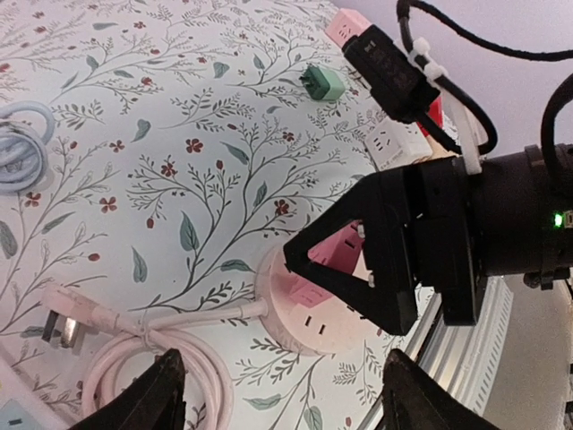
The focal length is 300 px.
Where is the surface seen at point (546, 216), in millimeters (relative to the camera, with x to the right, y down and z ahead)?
(101, 2, 87)

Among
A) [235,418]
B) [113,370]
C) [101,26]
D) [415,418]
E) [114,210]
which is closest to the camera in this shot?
[415,418]

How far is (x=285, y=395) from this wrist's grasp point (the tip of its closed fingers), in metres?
0.13

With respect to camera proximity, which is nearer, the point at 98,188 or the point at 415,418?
the point at 415,418

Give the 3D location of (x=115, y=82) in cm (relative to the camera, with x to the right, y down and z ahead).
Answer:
(-16.4, -12.5, 25.1)

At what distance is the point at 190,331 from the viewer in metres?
0.19

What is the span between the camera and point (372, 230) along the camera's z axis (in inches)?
4.64

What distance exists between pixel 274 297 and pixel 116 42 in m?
0.32

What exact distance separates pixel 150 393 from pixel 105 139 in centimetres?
22.3

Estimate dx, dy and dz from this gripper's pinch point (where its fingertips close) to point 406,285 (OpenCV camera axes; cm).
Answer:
(4.8, -2.3, 1.8)

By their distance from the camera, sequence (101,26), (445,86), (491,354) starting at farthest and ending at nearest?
(491,354) > (101,26) > (445,86)

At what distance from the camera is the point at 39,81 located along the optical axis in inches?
8.33

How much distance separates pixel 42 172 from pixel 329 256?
20.6cm

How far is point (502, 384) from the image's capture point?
0.30 m

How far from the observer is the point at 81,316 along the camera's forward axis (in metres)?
0.14

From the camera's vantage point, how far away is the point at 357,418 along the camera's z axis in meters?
0.21

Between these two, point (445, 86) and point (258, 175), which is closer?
point (445, 86)

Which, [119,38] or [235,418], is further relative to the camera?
[119,38]

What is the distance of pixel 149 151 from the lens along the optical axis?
0.24 metres

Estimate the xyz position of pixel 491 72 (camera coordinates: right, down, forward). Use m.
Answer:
(0.459, -0.305, 0.519)

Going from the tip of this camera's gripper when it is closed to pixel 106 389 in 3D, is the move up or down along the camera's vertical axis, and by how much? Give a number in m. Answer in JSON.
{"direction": "down", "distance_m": 0.056}

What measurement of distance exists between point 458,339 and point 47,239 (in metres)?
0.42

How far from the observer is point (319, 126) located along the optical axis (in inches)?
13.70

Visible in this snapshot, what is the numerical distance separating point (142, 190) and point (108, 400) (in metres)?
0.15

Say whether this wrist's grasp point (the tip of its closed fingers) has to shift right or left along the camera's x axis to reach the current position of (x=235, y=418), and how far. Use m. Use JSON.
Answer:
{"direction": "left", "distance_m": 0.034}

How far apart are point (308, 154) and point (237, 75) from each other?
0.13 meters

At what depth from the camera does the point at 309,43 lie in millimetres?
443
